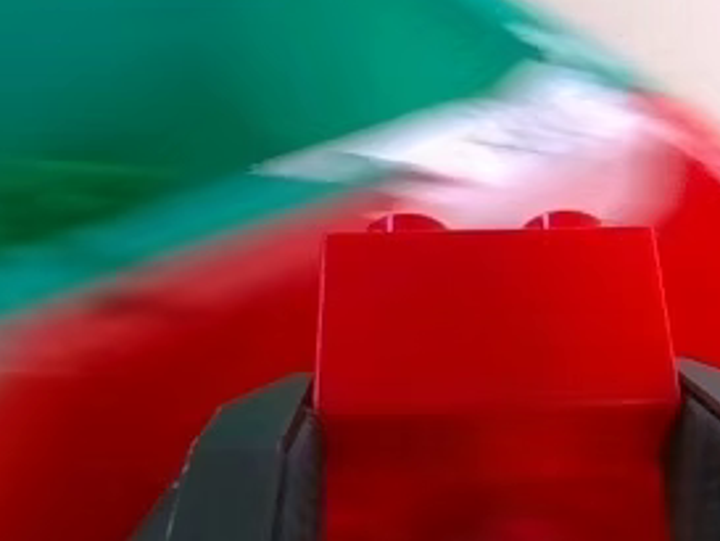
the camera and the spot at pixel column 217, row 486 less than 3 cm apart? no
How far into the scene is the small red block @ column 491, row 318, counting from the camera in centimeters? 9.1 cm
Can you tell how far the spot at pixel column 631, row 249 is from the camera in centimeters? 9.4 cm
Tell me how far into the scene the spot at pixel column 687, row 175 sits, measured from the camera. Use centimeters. 20.4 cm
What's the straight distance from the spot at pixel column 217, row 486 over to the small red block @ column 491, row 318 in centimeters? 3.1 cm
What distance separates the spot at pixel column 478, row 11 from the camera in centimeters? 23.1 cm
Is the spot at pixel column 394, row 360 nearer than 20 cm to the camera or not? yes
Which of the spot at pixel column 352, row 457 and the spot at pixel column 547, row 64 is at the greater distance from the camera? the spot at pixel column 547, row 64
